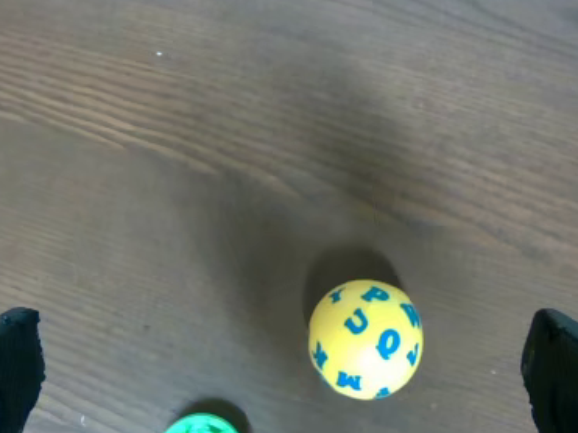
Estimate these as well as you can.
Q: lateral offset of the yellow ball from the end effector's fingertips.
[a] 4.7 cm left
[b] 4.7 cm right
b
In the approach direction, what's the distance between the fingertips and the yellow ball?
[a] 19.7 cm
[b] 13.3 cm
b
